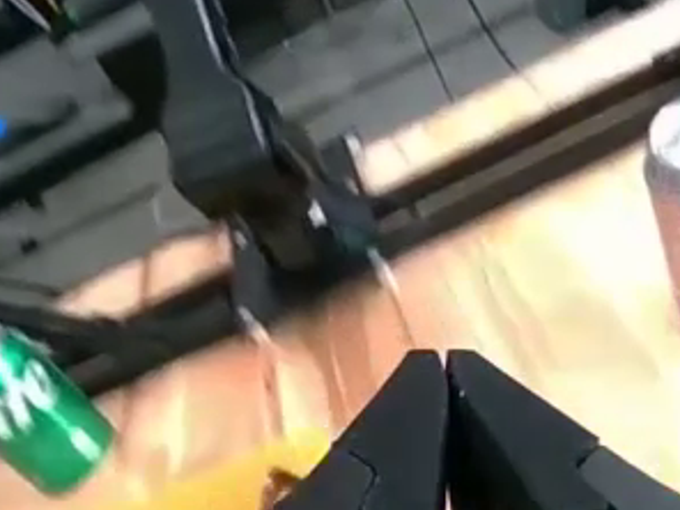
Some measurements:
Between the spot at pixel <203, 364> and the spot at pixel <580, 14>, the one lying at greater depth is the spot at pixel <580, 14>.
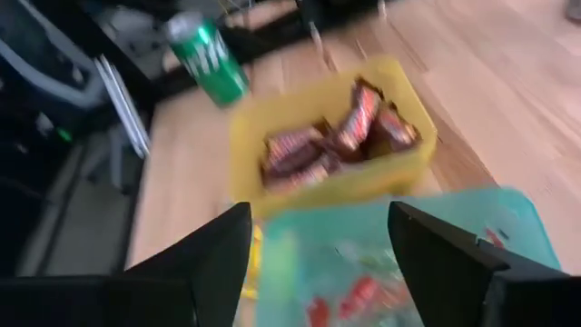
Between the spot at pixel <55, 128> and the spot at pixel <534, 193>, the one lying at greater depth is the spot at pixel <55, 128>.
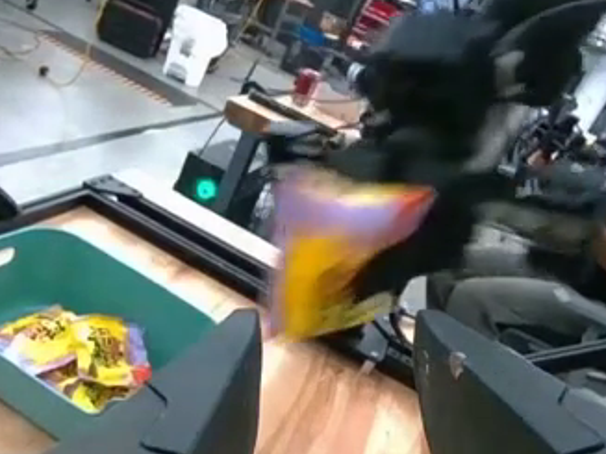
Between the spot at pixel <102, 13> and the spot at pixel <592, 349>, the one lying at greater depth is the spot at pixel <102, 13>.
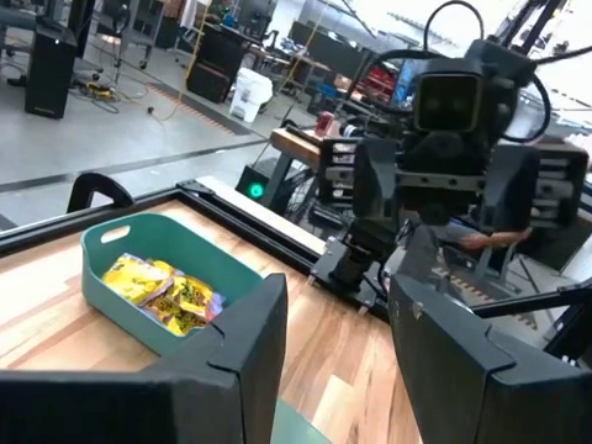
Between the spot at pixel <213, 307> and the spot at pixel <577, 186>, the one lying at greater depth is the spot at pixel <213, 307>.
